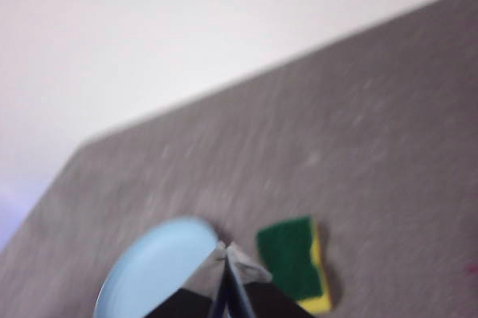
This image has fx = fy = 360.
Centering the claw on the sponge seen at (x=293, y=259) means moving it 0.069 m right and 0.135 m down.
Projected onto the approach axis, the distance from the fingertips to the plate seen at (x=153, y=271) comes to 0.328 m.
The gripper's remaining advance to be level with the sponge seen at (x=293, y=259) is 0.205 m.
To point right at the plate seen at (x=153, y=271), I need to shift 0.106 m left and 0.232 m down.
